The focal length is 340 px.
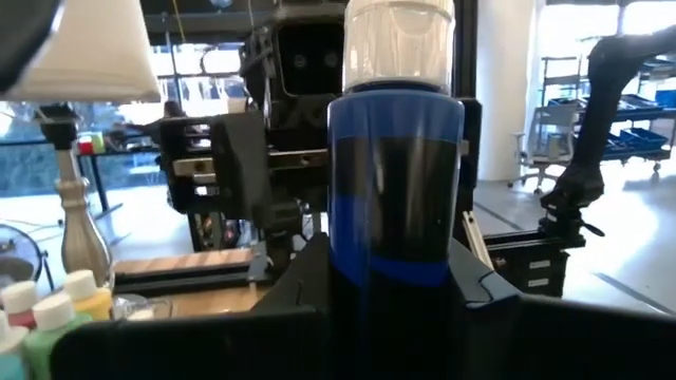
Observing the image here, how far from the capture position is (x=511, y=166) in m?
3.965

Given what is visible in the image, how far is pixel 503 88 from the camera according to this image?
381.8cm

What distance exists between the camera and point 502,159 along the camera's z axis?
3969 millimetres

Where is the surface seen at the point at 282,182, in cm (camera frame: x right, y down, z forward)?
(-3.5, -0.7, 20.7)

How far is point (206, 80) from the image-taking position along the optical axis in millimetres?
4014

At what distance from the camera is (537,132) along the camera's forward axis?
151.35 inches

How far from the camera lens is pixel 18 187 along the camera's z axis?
155.11 inches

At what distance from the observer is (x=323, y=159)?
19.9 centimetres

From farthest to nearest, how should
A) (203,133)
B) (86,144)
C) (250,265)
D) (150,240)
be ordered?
(86,144) → (150,240) → (250,265) → (203,133)

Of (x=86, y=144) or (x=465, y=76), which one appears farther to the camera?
(x=86, y=144)

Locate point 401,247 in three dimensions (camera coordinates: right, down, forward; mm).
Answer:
(13, 11, 72)

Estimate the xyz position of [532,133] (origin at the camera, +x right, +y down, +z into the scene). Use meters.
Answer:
(2.185, -0.678, 3.854)

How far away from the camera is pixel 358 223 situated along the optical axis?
7.4 centimetres

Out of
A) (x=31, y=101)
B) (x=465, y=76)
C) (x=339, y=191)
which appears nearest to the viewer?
(x=339, y=191)

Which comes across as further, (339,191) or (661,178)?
(661,178)

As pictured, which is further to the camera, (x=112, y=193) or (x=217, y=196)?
(x=112, y=193)

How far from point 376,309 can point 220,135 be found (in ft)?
0.436

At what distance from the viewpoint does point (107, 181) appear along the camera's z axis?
13.416 feet

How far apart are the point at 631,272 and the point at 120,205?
4.892 meters

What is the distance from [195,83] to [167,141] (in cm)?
436.9

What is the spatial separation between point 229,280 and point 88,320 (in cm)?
32.1

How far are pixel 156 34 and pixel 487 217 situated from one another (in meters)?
4.265

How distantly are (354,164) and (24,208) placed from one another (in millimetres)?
4977
